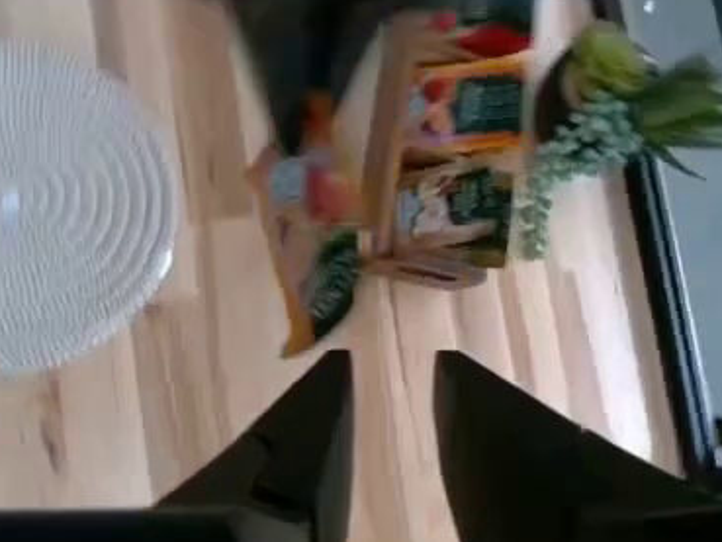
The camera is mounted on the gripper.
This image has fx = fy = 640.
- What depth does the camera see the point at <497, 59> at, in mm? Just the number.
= 430
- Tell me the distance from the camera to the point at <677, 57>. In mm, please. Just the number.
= 1767
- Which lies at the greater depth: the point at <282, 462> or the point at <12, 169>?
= point at <12, 169>
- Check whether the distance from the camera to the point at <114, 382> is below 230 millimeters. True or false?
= False
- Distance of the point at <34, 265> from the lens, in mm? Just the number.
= 360
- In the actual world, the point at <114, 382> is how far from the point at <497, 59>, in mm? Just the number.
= 325
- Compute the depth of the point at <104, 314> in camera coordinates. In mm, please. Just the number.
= 373
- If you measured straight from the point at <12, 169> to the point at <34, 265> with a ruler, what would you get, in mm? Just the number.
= 58
